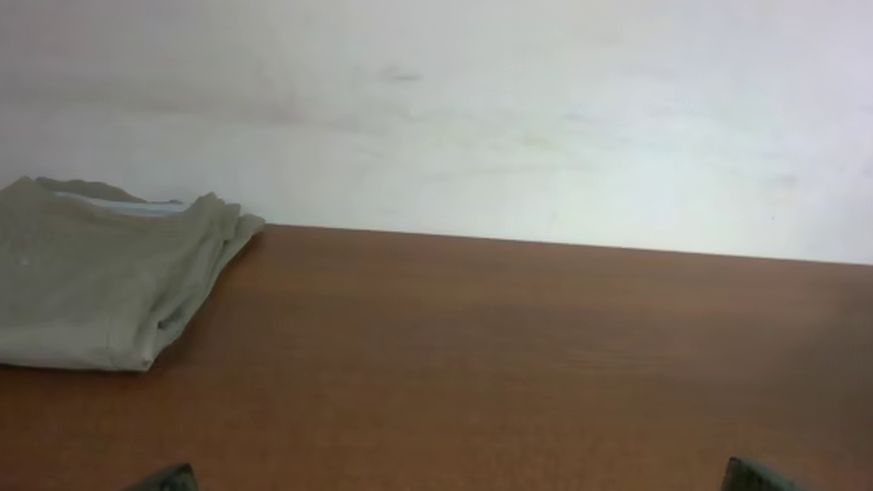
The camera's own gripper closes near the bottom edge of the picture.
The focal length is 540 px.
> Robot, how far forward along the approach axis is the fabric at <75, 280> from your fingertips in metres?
Looks like 0.294 m.
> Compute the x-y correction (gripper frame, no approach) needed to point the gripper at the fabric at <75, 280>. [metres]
Go 0.294 m left and 0.091 m down.
